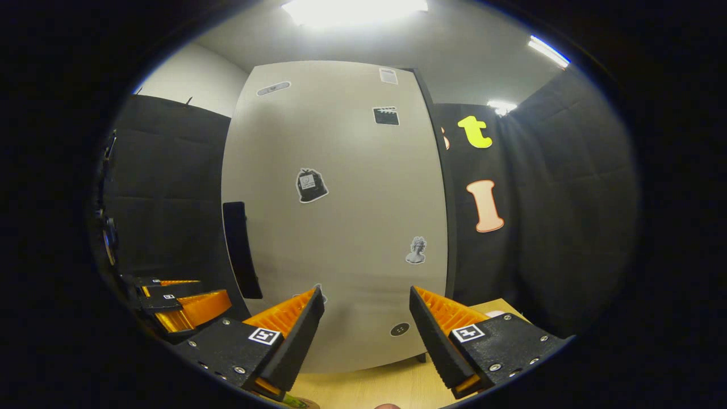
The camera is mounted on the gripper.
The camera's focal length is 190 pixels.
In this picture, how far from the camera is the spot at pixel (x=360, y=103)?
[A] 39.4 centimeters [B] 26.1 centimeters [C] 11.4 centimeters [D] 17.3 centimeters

B

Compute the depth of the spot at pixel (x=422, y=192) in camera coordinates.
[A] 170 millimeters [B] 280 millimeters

B

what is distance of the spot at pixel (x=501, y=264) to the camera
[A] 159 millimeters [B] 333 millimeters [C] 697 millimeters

C

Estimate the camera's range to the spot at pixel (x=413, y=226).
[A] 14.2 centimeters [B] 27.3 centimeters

B

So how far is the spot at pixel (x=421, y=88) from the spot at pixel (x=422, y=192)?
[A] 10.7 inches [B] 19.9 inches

A

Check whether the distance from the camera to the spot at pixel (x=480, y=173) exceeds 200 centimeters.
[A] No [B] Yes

A

